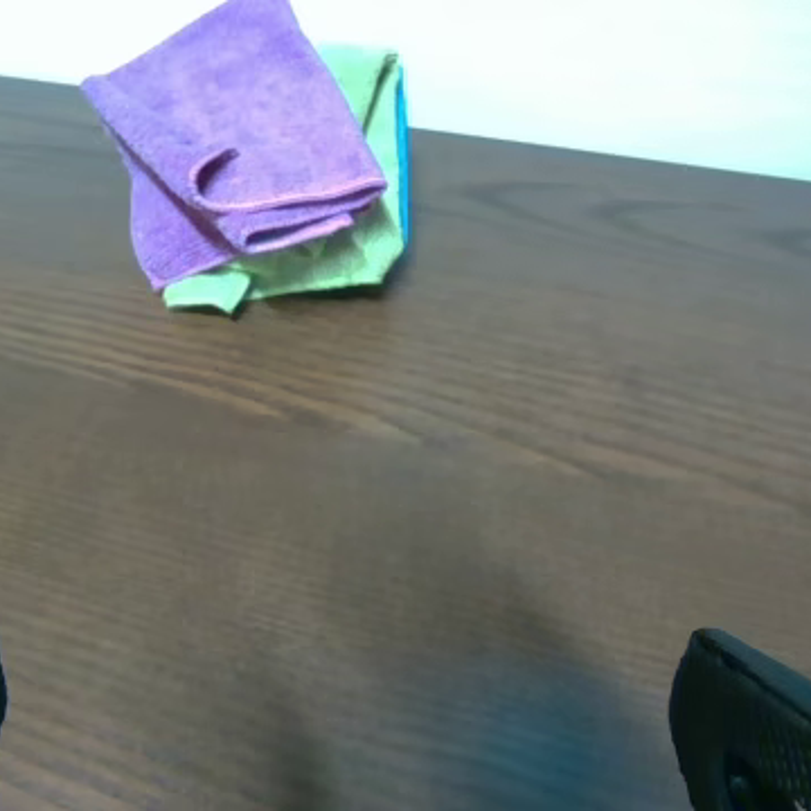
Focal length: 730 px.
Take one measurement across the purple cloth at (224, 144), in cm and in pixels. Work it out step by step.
True size ≈ 12.5 cm
Opposite edges: (132, 188), (338, 90)
Size in the image = √((338 − 132)² + (188 − 90)²) = 228 px
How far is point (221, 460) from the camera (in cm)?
31.6
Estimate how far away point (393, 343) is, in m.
0.381
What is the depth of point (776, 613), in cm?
26.8
